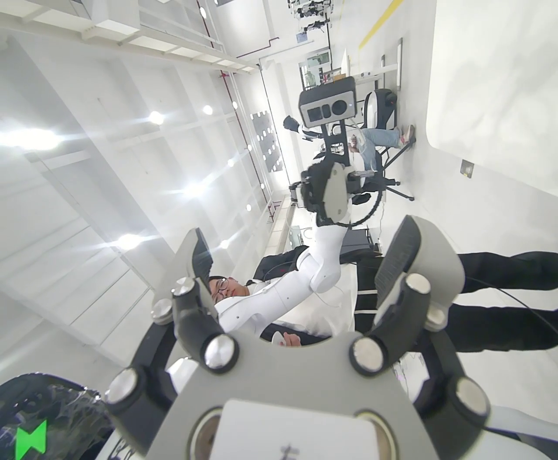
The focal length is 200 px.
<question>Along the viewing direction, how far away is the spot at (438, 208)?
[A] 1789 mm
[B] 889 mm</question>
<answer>[A]</answer>
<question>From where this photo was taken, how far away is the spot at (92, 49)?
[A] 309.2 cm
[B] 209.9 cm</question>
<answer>[A]</answer>
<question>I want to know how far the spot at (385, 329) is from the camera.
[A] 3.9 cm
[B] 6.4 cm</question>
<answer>[B]</answer>
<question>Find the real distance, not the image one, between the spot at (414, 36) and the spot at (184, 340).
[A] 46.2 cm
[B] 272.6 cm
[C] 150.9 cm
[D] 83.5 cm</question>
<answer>[B]</answer>
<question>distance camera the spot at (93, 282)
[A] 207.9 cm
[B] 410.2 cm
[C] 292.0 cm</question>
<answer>[C]</answer>
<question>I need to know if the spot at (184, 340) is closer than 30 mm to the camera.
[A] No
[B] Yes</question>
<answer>[A]</answer>
